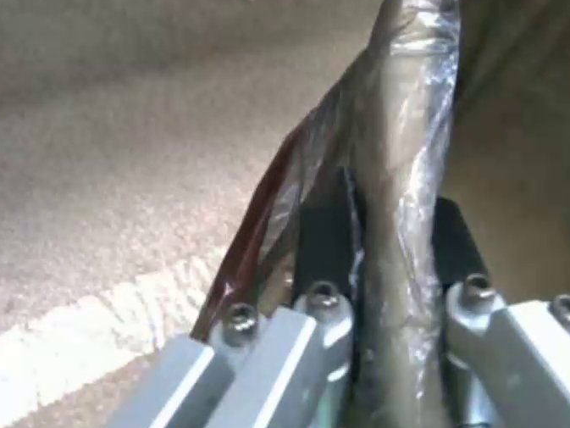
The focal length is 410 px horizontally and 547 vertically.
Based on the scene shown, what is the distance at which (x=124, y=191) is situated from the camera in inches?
10.86

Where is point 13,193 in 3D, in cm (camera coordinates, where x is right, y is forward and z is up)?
(-15.7, 24.9, 0.9)

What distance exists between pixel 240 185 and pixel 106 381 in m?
0.13

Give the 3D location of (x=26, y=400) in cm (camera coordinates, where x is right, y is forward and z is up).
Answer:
(-13.2, 22.4, -7.2)

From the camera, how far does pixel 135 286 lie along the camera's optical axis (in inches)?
10.30

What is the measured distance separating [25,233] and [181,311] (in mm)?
94

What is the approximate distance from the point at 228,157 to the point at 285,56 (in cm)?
10.3

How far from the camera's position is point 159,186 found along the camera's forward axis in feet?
0.94

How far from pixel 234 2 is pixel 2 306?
250mm

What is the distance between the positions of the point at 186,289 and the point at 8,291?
95 millimetres

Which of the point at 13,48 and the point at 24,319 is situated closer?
the point at 24,319

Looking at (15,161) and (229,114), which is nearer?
(15,161)

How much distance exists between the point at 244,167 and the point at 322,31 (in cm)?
15.2

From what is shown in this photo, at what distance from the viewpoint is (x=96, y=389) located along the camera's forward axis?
0.24 meters

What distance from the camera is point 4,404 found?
0.723 ft

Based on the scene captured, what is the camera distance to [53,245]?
249mm

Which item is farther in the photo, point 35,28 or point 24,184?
point 35,28

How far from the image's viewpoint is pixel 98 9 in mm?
310

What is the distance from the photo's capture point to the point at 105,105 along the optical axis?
29.0 centimetres

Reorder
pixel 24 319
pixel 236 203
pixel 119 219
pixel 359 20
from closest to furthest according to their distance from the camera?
pixel 24 319 → pixel 119 219 → pixel 236 203 → pixel 359 20

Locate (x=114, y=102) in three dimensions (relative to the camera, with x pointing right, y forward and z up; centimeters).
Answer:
(-11.7, 29.3, 5.8)

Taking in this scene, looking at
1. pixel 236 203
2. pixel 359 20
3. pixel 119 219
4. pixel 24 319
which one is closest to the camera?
pixel 24 319

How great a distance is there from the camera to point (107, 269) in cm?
25.7
